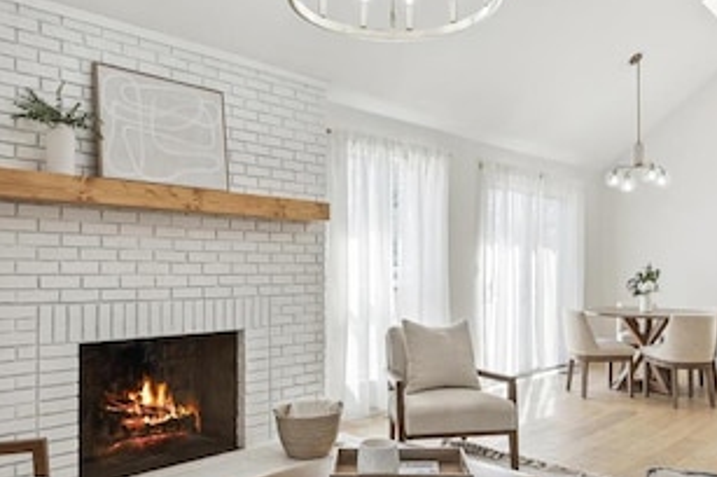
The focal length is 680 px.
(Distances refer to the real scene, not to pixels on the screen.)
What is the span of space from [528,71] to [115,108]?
343 centimetres

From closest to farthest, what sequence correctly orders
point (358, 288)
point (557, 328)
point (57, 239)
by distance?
1. point (57, 239)
2. point (358, 288)
3. point (557, 328)

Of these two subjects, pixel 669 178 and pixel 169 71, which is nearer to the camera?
pixel 169 71

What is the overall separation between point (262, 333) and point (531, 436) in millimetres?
1929

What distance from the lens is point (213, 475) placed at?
372 cm

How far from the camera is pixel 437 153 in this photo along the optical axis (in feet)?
18.9

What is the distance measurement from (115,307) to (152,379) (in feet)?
2.14

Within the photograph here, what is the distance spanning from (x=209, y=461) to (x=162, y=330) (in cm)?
83

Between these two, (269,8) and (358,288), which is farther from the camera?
(358,288)

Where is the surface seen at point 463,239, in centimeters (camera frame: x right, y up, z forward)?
(95, -1, 610)

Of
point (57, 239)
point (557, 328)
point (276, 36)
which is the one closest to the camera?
point (57, 239)

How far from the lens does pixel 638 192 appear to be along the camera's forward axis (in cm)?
785

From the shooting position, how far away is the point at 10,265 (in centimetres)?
323

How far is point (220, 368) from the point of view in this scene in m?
4.30

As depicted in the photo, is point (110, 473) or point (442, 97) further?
point (442, 97)

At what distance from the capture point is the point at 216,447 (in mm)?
4150

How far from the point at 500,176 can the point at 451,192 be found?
754 millimetres

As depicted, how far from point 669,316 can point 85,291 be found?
4.64 meters

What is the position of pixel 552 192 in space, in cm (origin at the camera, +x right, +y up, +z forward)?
(209, 49, 726)

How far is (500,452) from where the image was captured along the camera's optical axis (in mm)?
4118

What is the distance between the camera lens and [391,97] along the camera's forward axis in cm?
518

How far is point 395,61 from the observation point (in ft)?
15.8

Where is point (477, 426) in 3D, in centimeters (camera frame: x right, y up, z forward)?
(63, -99, 353)
